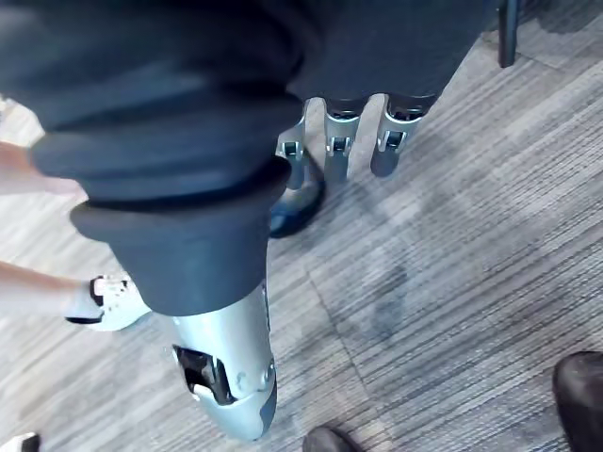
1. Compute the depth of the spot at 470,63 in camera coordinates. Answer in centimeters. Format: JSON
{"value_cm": 47.5}
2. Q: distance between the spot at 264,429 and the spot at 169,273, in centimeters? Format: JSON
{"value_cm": 16.3}
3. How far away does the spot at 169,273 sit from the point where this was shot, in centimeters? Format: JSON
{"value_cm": 7.6}
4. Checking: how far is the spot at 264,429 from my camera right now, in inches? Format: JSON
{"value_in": 7.4}
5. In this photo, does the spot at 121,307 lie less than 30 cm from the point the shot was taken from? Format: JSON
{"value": false}
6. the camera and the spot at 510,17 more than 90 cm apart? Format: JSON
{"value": false}
